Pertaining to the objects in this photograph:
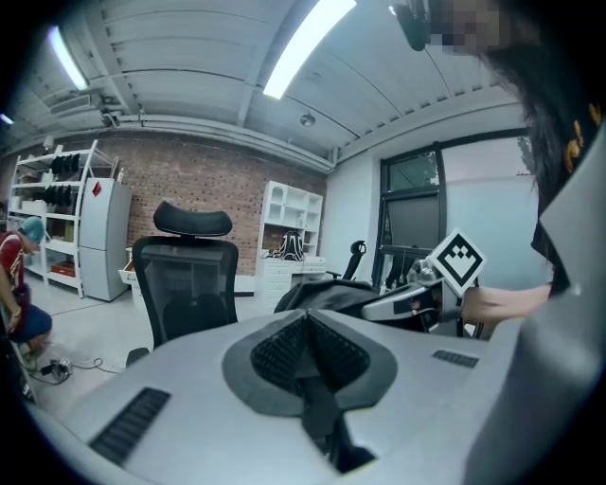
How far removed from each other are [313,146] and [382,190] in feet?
4.91

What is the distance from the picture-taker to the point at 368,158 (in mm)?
1962

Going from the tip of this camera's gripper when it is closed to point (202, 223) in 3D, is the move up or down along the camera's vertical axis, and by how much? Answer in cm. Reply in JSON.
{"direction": "up", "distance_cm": 13.7}

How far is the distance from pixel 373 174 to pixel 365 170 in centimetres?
15.7

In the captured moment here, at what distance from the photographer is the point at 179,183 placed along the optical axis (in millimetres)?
1620

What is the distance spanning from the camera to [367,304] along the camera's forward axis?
0.640 ft

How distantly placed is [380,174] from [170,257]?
8.728ft

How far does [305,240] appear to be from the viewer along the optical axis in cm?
263.7

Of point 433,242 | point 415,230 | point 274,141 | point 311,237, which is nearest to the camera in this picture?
point 433,242

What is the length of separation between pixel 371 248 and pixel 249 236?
191.1 cm

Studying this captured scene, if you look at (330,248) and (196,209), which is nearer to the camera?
(196,209)

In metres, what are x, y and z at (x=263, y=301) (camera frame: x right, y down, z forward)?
(-0.507, 0.788, 1.729)

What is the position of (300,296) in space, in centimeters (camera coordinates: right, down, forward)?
(-0.4, 9.5, 23.1)

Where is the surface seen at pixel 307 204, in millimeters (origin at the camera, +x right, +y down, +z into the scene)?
(73, -625, 2370)

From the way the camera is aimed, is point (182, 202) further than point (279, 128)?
No

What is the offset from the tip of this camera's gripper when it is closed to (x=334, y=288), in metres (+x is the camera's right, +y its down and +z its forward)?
(0.045, 0.026, 0.119)

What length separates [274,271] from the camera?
176.6cm

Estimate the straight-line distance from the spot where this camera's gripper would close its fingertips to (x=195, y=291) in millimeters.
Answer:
731

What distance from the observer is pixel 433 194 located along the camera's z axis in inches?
55.69

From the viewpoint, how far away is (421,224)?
1589 millimetres

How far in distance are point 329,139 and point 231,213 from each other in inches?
81.97

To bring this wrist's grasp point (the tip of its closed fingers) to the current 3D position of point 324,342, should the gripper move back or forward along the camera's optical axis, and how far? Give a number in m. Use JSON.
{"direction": "back", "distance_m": 0.028}

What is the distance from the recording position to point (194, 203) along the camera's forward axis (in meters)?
1.77

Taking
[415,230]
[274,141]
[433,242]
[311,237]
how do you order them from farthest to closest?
[311,237], [274,141], [415,230], [433,242]

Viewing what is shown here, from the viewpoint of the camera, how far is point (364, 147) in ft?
6.37

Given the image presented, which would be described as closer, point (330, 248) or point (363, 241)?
point (363, 241)

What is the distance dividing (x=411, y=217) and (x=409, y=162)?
2.939 feet
